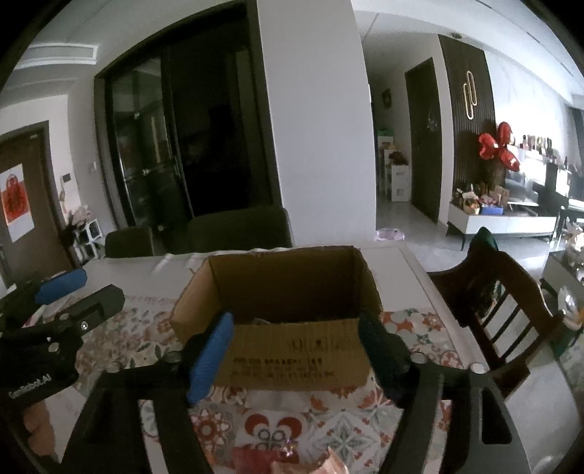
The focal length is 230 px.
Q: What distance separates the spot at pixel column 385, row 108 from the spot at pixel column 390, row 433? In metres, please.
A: 4.455
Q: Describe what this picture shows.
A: A black robot gripper reaches over a table with a patterned cloth and an open brown box, in a bright room with chairs and dark doors.
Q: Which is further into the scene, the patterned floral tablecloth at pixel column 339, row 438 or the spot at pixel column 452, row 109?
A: spot at pixel column 452, row 109
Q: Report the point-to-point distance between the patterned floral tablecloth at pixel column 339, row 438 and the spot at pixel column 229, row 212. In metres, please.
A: 0.686
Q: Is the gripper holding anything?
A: No, its fingers are open and nothing is held between them.
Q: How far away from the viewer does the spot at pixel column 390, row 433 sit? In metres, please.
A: 0.190
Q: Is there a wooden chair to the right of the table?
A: Yes, there is.
